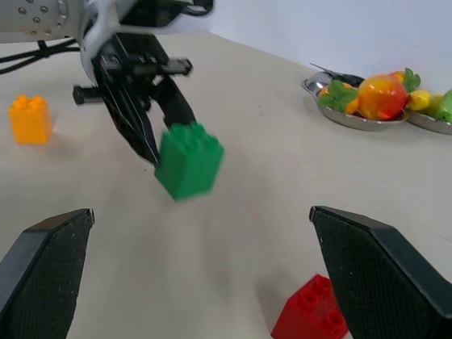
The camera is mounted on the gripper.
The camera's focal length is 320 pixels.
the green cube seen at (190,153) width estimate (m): 0.041
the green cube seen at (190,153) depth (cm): 20.0
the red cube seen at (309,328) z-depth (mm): 163
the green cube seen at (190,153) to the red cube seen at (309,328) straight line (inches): 4.7
